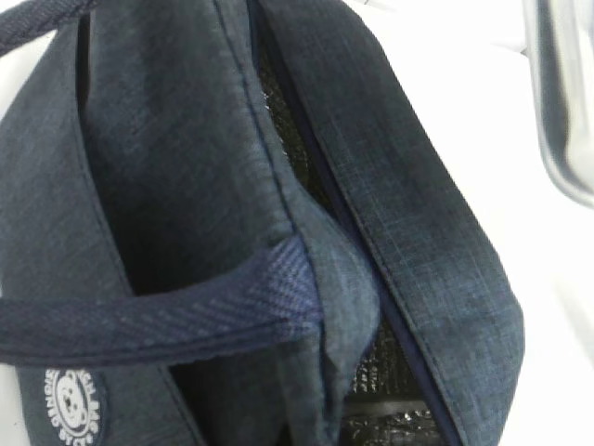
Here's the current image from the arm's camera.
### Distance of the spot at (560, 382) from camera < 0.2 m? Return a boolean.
false

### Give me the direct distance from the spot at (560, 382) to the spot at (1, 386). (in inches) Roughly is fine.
approx 19 in

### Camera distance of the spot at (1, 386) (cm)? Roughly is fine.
The depth is 22 cm.

